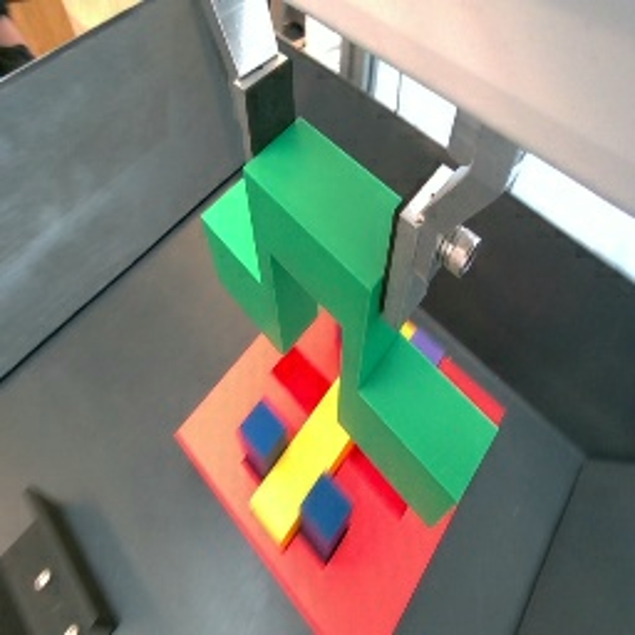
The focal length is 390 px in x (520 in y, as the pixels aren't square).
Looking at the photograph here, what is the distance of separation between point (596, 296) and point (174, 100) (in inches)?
21.26

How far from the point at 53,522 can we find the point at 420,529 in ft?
1.094

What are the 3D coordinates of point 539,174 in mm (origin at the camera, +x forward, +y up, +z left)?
(454, 126, -271)

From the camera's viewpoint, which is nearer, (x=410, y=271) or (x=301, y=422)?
(x=410, y=271)

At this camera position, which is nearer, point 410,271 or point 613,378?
point 410,271

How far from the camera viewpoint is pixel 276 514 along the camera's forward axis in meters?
0.316

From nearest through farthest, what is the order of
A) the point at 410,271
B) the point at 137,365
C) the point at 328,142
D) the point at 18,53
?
the point at 410,271
the point at 328,142
the point at 137,365
the point at 18,53

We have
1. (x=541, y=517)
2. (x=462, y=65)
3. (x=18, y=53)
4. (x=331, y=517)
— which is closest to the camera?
(x=462, y=65)

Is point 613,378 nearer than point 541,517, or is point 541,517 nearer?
point 613,378

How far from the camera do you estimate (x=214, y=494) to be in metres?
0.402

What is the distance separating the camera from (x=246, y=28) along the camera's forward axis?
13.2 cm

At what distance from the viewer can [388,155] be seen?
1.396 feet

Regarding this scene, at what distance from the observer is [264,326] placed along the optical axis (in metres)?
0.221

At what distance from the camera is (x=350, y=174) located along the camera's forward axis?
142 mm

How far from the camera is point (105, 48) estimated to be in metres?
0.505

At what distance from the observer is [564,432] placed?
423 millimetres

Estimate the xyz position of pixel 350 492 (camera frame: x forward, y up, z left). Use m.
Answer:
(0.350, -0.119, -0.037)

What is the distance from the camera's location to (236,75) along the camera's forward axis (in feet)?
0.440

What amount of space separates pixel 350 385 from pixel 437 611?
0.917 feet

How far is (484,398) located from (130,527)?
1.216ft

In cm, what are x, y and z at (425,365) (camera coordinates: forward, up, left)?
(17.3, -1.6, -5.1)

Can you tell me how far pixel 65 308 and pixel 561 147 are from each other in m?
0.548

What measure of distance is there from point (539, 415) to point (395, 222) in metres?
0.414
